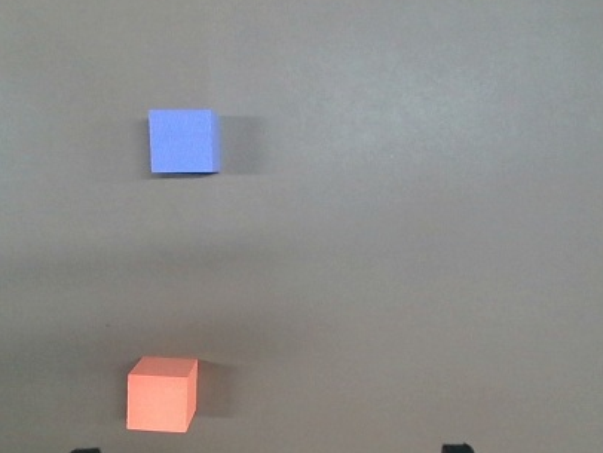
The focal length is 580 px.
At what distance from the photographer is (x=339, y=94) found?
60.9cm

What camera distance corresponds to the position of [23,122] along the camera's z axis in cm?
61.2

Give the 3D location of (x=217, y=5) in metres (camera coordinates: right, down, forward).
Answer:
(-0.086, -0.227, 0.598)

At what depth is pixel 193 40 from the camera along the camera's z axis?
1.976 ft

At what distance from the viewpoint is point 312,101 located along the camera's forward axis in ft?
2.00

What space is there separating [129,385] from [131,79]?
316 mm

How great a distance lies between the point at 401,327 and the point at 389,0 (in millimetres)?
348

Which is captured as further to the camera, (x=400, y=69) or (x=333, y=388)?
(x=333, y=388)

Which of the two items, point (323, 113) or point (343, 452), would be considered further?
point (343, 452)

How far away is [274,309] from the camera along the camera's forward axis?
24.97 inches

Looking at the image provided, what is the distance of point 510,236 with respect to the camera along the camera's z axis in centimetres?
62.5

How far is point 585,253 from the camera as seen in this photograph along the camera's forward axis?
626 mm

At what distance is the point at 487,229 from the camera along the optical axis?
0.62 meters

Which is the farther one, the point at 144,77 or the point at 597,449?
the point at 597,449

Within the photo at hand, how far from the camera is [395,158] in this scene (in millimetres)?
616

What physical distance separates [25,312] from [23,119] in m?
0.21

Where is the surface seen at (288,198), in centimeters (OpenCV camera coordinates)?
(-1.3, -3.0, 62.1)

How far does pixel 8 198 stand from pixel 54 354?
0.585 feet

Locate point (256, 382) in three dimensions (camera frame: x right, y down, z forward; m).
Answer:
(-0.051, 0.176, 0.644)

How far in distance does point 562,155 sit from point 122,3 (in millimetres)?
489

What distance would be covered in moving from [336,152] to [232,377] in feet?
0.91
